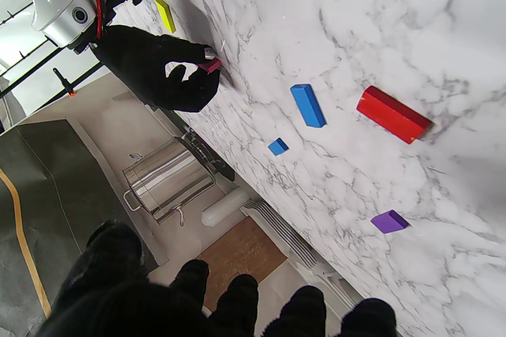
how long is the red domino at pixel (x=387, y=111)
Reply in plain English. -> From one end to the other, the red domino at pixel (x=387, y=111) is roughly 1.7 inches.
What distance separates the yellow domino at pixel (x=172, y=27) from the camera? Reply in plain English. -> The distance from the camera to the yellow domino at pixel (x=172, y=27) is 14.5 inches.
the red domino at pixel (x=387, y=111) how wide
Reply in plain English. -> Measured across, the red domino at pixel (x=387, y=111) comes to 0.7 inches.
Using depth, how far is the yellow domino at pixel (x=172, y=27) from the small purple plastic domino at pixel (x=389, y=221)? Reply in plain English. -> The distance of the yellow domino at pixel (x=172, y=27) from the small purple plastic domino at pixel (x=389, y=221) is about 14.6 inches.
Which is nearest the camera out of the red domino at pixel (x=387, y=111) and the blue domino at pixel (x=301, y=90)? Reply in plain English. -> Between the red domino at pixel (x=387, y=111) and the blue domino at pixel (x=301, y=90), the lens is nearest to the red domino.
